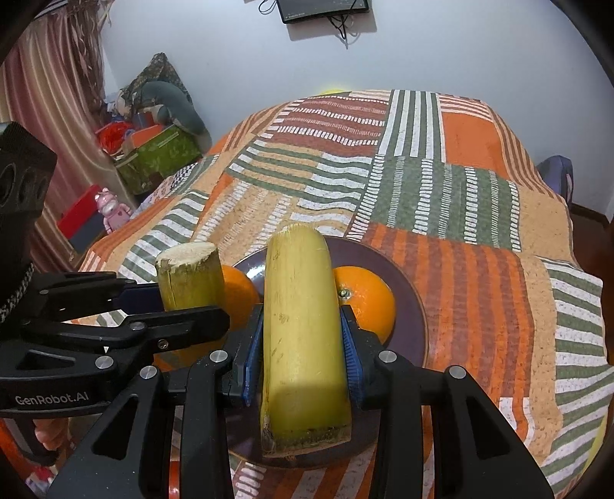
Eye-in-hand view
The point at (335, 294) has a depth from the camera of 10.7cm.
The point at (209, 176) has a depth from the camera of 37.1cm.
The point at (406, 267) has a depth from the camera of 19.0cm.
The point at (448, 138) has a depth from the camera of 28.8cm.
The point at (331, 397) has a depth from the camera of 7.2cm.
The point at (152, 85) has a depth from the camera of 95.7cm.
